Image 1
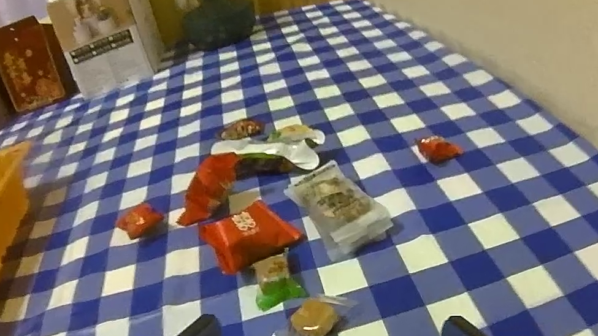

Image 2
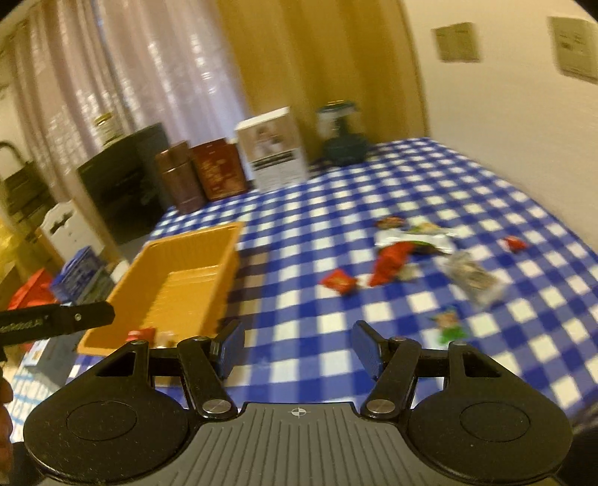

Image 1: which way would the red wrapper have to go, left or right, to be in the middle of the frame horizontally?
right
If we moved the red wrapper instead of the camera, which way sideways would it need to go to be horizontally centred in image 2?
left
